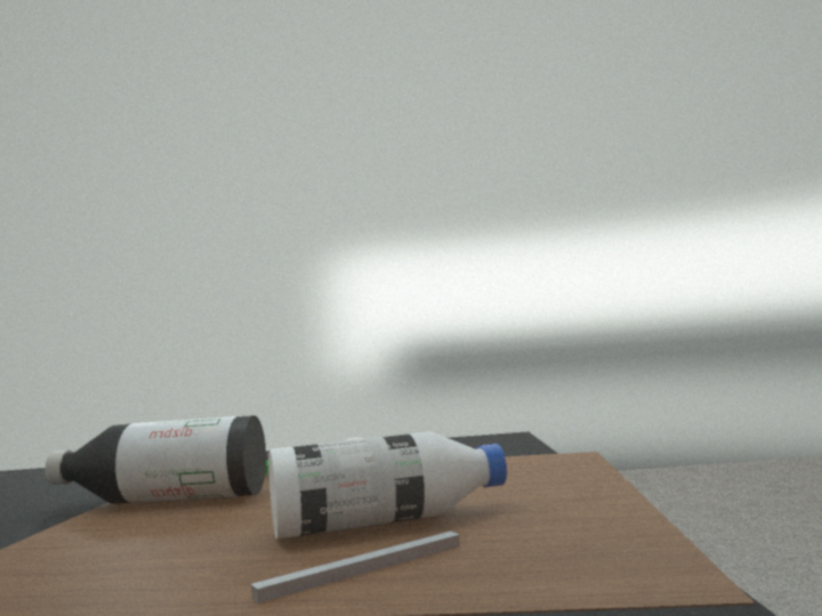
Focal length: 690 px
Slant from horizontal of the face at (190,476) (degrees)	73
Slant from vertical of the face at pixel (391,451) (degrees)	49
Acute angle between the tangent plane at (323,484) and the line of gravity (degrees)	14
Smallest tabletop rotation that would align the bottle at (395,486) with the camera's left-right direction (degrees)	15
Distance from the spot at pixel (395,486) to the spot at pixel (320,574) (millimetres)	104
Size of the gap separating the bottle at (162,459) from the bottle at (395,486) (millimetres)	96
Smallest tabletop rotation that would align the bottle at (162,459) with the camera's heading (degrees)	87
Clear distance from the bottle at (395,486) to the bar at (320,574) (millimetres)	46
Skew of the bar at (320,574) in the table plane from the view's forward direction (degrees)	56
